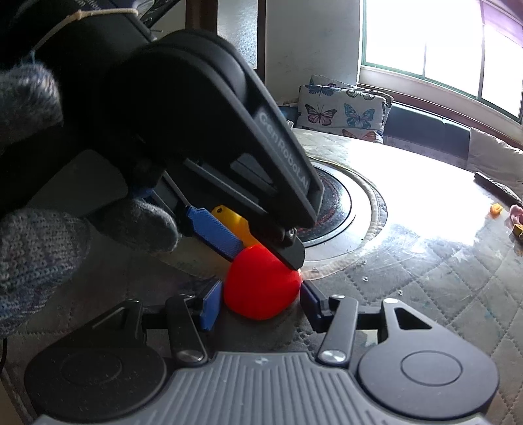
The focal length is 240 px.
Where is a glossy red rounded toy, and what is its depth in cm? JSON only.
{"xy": [261, 291], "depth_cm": 13.1}
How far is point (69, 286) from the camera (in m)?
0.171
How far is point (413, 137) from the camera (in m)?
1.404
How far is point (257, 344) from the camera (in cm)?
14.9
